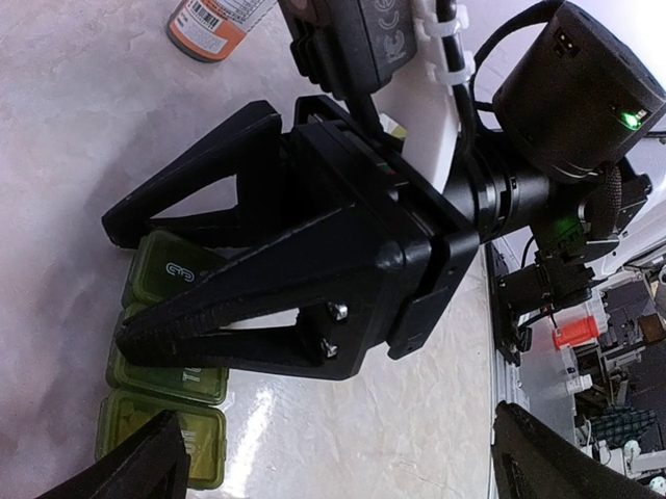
In an unaltered print of this photo, which half, left or right, should you tell a friend to check for the part of the green pill organiser at pixel (172,379)? Return JSON. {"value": "left"}
Suppose a sheet of paper hides the photo's left half. Would most of the orange pill bottle at pixel (213,24) be hidden? Return JSON. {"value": "yes"}
In the camera's view, shifting the gripper which way, left or right, would widen the sideways gap to the orange pill bottle at pixel (213,24)? Return JSON. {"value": "right"}
